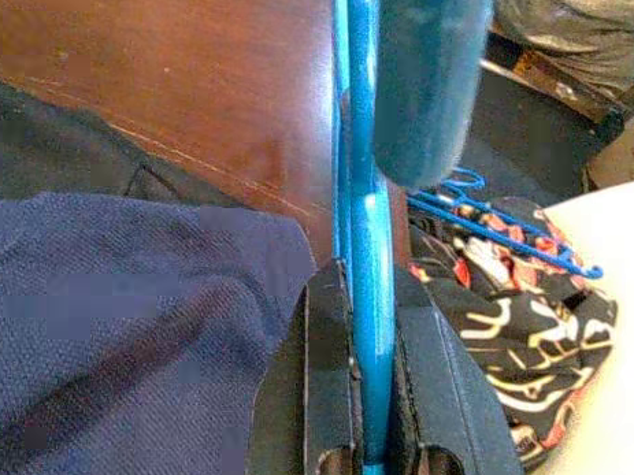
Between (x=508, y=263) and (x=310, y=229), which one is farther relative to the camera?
(x=508, y=263)

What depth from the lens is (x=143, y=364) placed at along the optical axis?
0.152 m

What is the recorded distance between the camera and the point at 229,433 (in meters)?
0.166

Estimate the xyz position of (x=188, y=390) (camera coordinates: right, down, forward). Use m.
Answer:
(-0.037, 0.043, 0.161)

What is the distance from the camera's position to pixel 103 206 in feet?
0.561

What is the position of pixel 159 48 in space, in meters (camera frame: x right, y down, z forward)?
(-0.083, -0.099, 0.286)

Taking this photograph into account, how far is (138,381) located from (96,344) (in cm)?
1.8

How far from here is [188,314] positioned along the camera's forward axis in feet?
0.535

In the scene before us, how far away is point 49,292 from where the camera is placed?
143 millimetres

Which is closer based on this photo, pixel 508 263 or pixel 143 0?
pixel 143 0

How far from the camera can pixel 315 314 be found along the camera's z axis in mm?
87

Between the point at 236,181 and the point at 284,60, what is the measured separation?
95mm

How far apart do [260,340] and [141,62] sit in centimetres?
17.2

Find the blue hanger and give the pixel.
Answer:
[363,222]

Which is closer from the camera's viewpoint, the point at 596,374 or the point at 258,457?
the point at 258,457

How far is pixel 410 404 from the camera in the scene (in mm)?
73

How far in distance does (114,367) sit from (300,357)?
84 millimetres

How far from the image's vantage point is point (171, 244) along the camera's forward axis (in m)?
0.179
